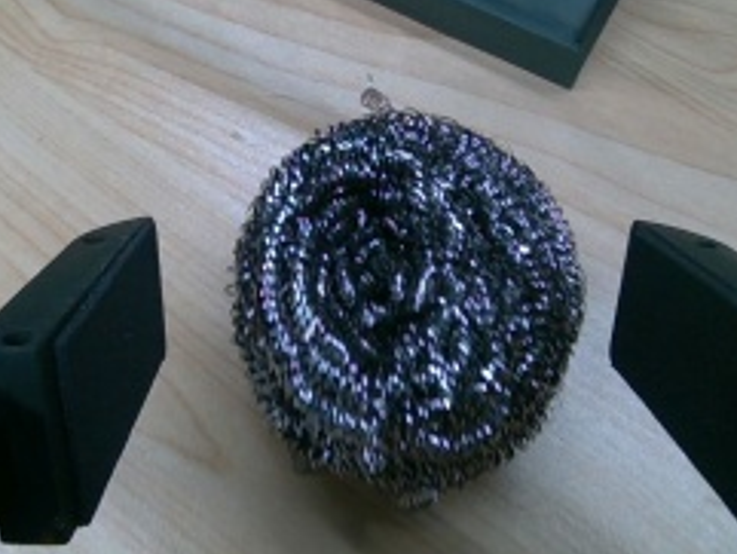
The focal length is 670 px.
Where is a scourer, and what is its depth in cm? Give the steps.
Pixel: (411, 304)
Endpoints: (338, 473), (467, 129)
Apparent size = √((467 − 338)² + (473 − 129)²) = 367 px
Real size ≈ 6.3 cm
Depth = focal length × real size ÷ apparent size = 670 × 6.3 ÷ 367 = 11.5 cm
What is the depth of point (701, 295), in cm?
8.0
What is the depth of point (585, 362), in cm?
14.1
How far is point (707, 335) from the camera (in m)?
0.080
